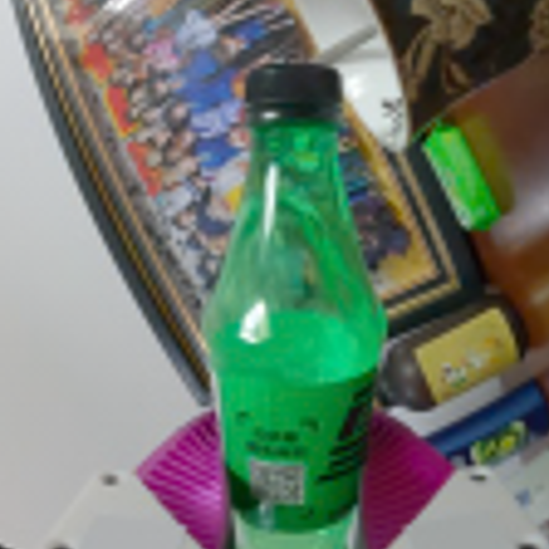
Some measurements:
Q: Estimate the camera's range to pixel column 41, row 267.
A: 54.8 cm.
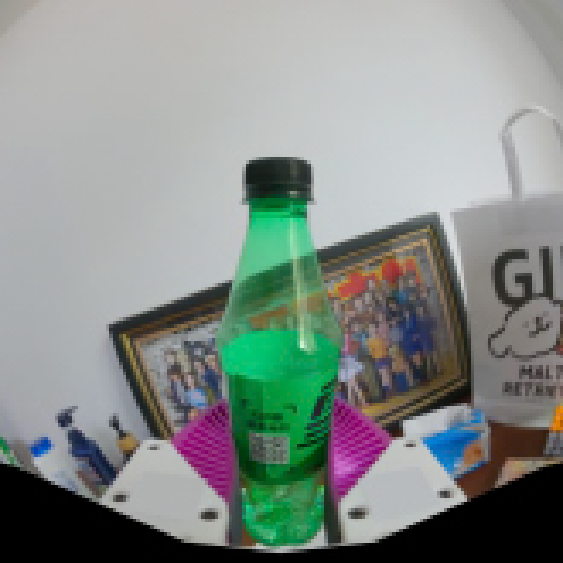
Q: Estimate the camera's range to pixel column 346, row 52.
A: 50.4 cm.
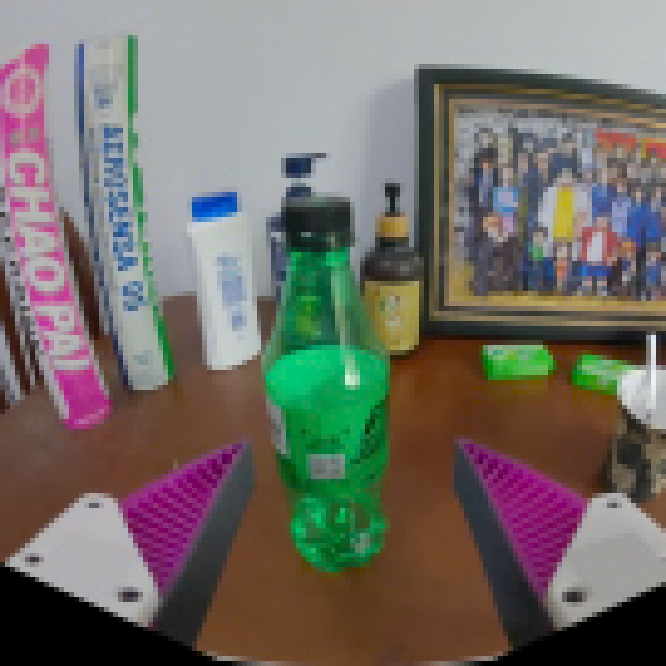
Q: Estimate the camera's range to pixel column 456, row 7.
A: 44.8 cm.
